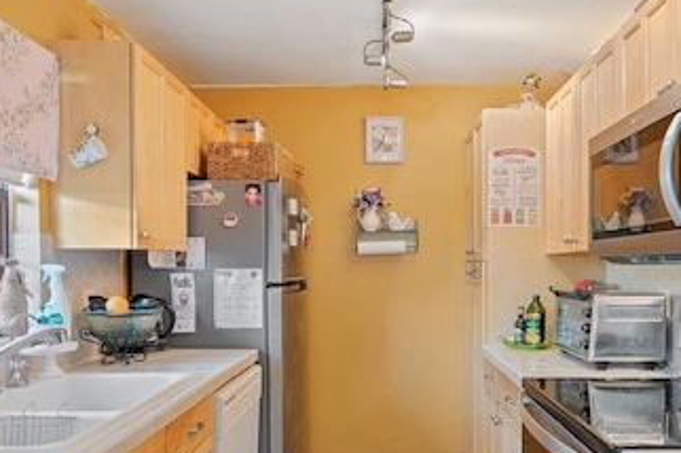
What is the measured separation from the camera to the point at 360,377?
3.67 metres

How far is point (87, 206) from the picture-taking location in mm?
2360

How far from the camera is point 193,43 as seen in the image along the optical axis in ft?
10.6

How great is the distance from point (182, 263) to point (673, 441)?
7.51ft

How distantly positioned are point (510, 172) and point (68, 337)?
2.18 metres

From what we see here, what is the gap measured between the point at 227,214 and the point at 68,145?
785mm

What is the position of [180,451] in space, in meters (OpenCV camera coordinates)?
(-0.50, 0.71, 1.83)

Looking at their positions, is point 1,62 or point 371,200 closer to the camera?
point 1,62

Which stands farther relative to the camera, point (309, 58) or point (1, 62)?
point (309, 58)

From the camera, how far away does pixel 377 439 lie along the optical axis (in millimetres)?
3611

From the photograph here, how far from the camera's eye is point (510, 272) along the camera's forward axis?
2980mm

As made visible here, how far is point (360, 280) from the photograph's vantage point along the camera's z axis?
3714 mm

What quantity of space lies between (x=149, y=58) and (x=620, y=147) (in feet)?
6.07

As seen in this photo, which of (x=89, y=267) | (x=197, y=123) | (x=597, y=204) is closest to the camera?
(x=597, y=204)

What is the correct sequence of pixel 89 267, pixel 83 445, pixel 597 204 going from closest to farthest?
pixel 83 445
pixel 597 204
pixel 89 267

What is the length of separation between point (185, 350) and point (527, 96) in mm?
2205

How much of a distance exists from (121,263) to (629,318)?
2.29 metres

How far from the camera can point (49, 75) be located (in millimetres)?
2311

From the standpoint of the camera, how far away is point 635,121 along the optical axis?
1824 millimetres

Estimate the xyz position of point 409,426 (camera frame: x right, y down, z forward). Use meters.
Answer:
(0.44, 1.27, 3.60)

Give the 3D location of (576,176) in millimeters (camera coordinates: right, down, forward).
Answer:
(1039, -210, 2564)

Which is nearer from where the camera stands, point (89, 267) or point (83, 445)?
point (83, 445)

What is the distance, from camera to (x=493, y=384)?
2.63 meters
